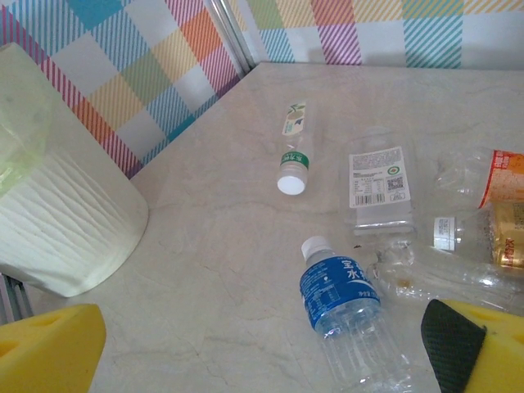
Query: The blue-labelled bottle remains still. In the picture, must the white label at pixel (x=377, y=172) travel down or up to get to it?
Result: Down
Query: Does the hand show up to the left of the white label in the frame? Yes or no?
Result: Yes
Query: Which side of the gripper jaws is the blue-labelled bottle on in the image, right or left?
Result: Right
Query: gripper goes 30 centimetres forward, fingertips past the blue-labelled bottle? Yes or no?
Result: Yes
